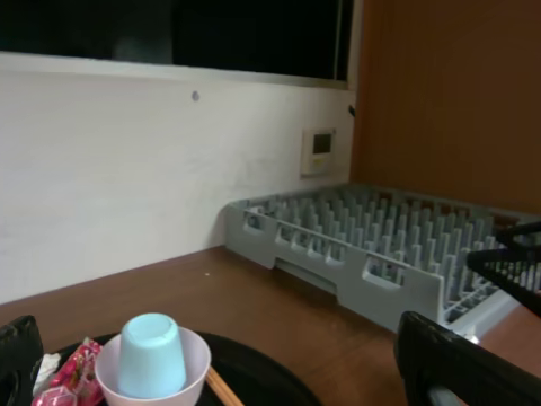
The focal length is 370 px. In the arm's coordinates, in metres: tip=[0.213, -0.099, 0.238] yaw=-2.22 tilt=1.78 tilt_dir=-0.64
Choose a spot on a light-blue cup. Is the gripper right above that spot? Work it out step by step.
Light-blue cup: pixel (153, 377)
Spot straight below the gripper: below the picture
Error right in the picture: about -0.061 m
Error up in the picture: about 0.217 m
Picture right, in the arm's axes = (cos(yaw), sin(yaw)) = (cos(-2.22), sin(-2.22)) = (-0.605, -0.797)
Picture up, in the arm's axes = (-sin(yaw), cos(yaw)) = (0.797, -0.605)
Move = error right * picture right + error up * picture up = -0.061 * (-0.605, -0.797) + 0.217 * (0.797, -0.605) = (0.210, -0.083) m
Goal = tip + move = (0.213, -0.099) + (0.210, -0.083) = (0.423, -0.182) m
Distance to move = sqrt(0.210^2 + (-0.083)^2) = 0.226 m
Lined up (within 0.02 m)? 0.226 >= 0.02, so no
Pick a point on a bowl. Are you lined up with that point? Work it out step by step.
Bowl: pixel (195, 350)
Spot straight below the gripper: below the picture
Error right in the picture: about -0.025 m
Error up in the picture: about 0.272 m
Picture right, in the arm's axes = (cos(yaw), sin(yaw)) = (cos(-2.22), sin(-2.22)) = (-0.605, -0.797)
Picture up, in the arm's axes = (-sin(yaw), cos(yaw)) = (0.797, -0.605)
Move = error right * picture right + error up * picture up = -0.025 * (-0.605, -0.797) + 0.272 * (0.797, -0.605) = (0.232, -0.145) m
Goal = tip + move = (0.213, -0.099) + (0.232, -0.145) = (0.445, -0.244) m
Distance to move = sqrt(0.232^2 + (-0.145)^2) = 0.274 m
Lined up (within 0.02 m)? 0.274 >= 0.02, so no
